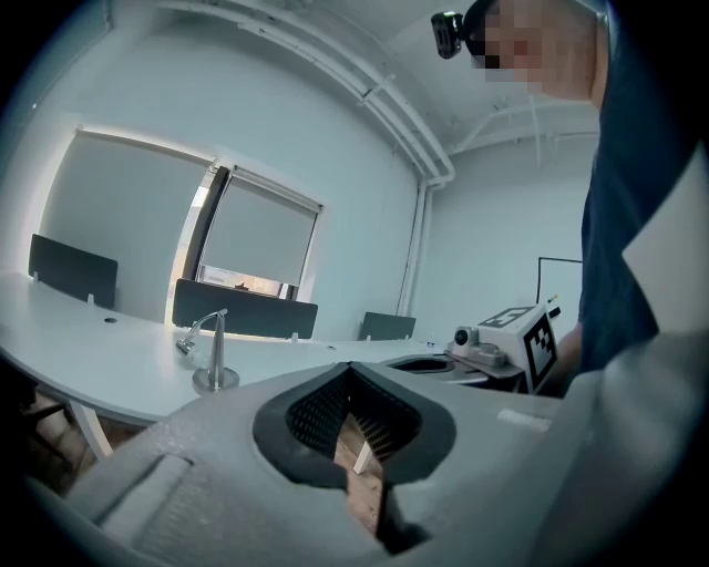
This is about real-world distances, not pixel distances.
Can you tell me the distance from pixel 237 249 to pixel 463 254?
2153 mm

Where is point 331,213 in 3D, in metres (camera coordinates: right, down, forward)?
(-0.159, -0.522, 1.208)

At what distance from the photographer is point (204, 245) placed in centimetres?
83.0

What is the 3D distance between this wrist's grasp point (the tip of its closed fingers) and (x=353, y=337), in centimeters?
140.2

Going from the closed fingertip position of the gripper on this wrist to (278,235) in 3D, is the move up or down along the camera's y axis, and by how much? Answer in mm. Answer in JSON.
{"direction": "up", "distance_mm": 394}

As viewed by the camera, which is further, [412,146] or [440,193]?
[440,193]

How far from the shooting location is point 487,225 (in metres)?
1.539

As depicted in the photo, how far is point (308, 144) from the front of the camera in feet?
3.305

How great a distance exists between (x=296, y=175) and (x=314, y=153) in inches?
10.26

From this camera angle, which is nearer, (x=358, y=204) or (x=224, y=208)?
(x=224, y=208)

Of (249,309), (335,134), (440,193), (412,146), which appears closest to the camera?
(249,309)

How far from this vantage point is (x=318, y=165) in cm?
108.4

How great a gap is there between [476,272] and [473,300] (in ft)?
0.995

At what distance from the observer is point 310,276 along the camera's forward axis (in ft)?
3.951

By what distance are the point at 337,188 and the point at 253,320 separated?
111.0 centimetres

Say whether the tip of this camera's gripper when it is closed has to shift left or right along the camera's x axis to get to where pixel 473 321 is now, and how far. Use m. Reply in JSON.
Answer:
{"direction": "right", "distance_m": 1.246}

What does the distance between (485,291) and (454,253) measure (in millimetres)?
565

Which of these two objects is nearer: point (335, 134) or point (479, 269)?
point (335, 134)

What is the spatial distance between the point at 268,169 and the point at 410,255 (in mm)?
1627

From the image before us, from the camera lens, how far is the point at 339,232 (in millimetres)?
1262

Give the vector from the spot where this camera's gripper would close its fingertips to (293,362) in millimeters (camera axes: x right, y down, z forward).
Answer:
(-289, 328, 606)

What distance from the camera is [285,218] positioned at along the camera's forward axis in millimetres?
1157

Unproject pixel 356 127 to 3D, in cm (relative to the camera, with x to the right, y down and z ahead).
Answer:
(3.2, -148.2, 126.7)

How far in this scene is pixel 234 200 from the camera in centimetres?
91.4

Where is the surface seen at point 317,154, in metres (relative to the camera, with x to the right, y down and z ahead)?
(-0.267, -0.962, 1.067)

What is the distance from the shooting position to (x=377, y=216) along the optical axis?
152.1cm

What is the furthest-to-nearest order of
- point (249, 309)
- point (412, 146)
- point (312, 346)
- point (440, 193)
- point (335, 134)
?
point (440, 193)
point (412, 146)
point (335, 134)
point (312, 346)
point (249, 309)
